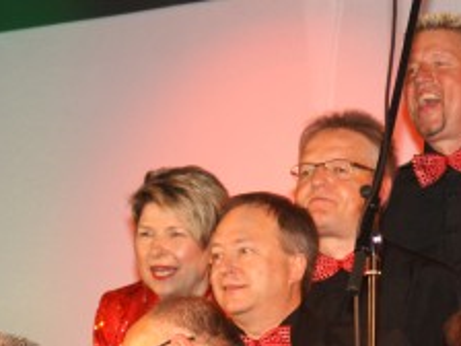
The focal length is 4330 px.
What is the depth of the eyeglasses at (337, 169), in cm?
800.0
